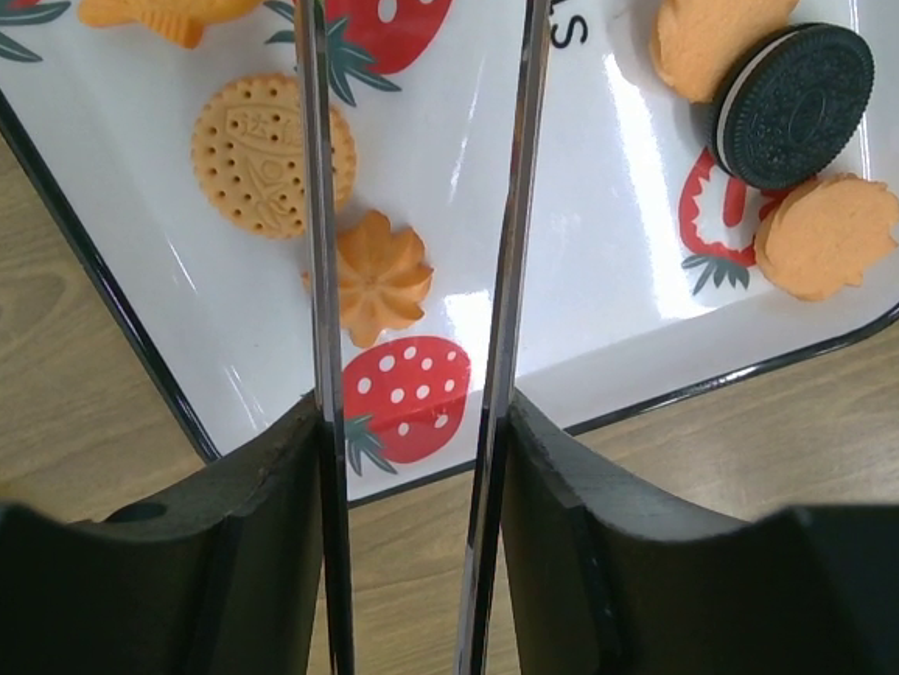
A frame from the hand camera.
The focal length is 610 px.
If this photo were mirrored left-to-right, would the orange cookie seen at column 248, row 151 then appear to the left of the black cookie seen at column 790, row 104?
no
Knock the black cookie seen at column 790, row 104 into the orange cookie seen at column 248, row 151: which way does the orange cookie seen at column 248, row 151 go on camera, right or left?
left
